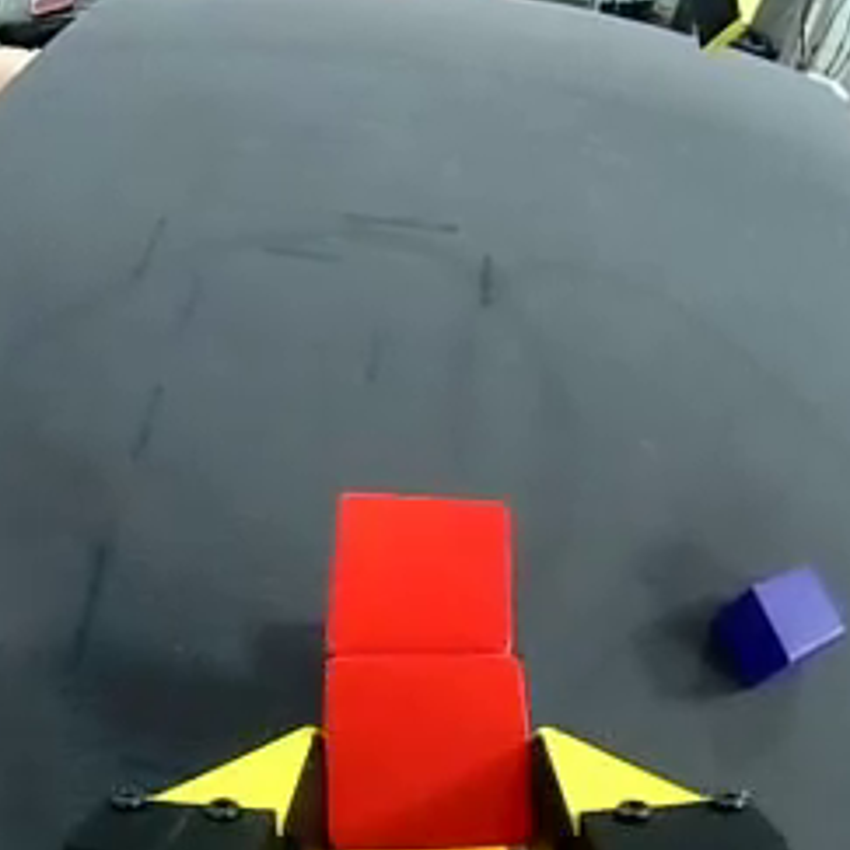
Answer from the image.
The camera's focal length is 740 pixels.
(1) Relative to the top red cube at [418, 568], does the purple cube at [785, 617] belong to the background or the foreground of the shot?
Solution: The background.
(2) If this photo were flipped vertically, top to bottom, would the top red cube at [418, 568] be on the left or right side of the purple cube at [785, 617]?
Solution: Left.
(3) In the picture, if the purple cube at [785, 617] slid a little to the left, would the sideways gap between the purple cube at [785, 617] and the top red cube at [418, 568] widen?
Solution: No.
